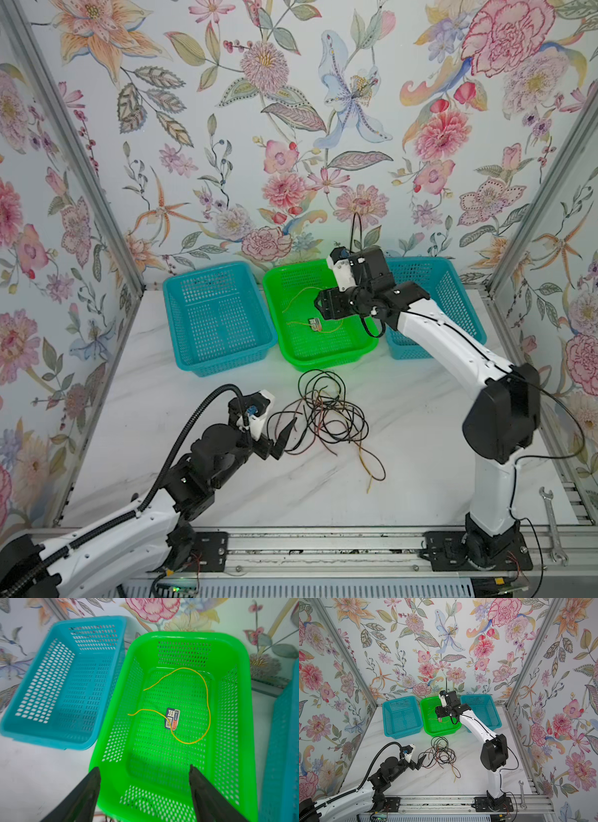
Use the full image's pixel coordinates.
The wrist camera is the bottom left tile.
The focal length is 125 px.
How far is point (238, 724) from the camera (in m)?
0.220
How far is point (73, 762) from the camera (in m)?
0.339
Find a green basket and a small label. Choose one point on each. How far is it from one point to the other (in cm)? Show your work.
Green basket: pixel (183, 635), depth ≈ 30.4 cm
Small label: pixel (172, 719), depth ≈ 32.1 cm
Offset across the image ≈ 19.3 cm
Depth offset = 32.1 - 30.4 = 1.7 cm
Distance = sqrt(offset across the image^2 + depth offset^2) = sqrt(19.3^2 + 1.7^2) = 19.4 cm
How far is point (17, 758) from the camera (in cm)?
37.6
